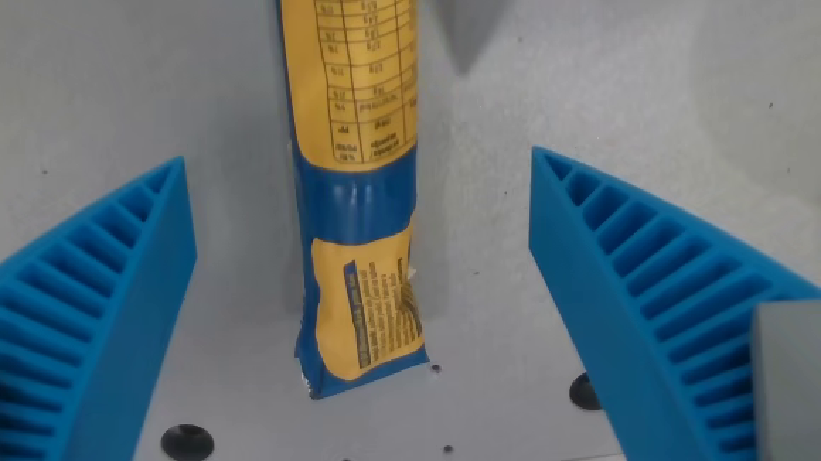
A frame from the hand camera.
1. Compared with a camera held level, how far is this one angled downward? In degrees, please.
58 deg
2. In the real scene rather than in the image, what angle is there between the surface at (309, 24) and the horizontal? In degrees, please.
30 deg
